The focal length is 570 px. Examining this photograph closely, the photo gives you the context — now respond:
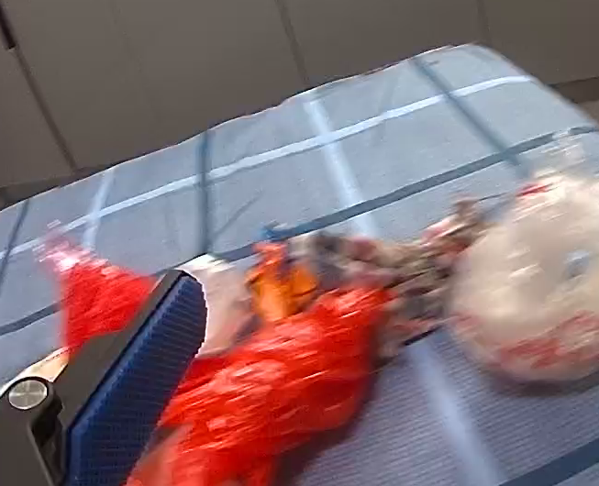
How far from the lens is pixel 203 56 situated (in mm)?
1290

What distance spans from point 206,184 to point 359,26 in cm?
85.1

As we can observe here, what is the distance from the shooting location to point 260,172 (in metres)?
0.433

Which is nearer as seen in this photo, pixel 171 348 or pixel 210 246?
pixel 171 348

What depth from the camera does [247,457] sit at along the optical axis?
0.210 meters

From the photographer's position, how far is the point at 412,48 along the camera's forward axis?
116.4 centimetres

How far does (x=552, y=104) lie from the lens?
385 mm

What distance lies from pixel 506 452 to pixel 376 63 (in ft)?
3.658

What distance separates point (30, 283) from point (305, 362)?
29.5cm

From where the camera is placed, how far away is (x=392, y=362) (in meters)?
0.266

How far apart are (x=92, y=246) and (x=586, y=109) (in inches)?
44.57

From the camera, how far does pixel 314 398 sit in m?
0.226

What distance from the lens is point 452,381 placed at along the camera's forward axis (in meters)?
0.245

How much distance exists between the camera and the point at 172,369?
10.5cm

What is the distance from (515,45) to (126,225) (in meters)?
0.985

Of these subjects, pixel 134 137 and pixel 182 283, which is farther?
pixel 134 137

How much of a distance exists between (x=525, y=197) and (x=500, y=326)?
56 mm

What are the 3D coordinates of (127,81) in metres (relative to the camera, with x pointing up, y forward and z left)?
(0.392, 1.386, 0.458)

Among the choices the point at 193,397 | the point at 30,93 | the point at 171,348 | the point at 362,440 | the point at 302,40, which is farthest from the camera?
the point at 30,93

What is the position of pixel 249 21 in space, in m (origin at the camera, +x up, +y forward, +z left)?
(0.487, 1.205, 0.126)

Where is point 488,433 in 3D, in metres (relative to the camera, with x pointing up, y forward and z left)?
(-0.082, 0.219, -0.073)

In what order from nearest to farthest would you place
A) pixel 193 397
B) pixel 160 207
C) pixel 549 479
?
pixel 549 479, pixel 193 397, pixel 160 207

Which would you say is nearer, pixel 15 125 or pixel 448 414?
pixel 448 414
